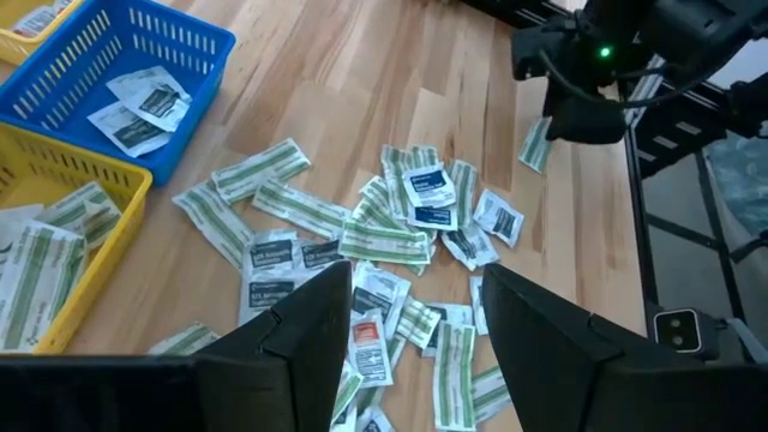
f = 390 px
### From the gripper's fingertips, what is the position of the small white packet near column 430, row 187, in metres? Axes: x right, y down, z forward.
0.035, -0.052, 0.293

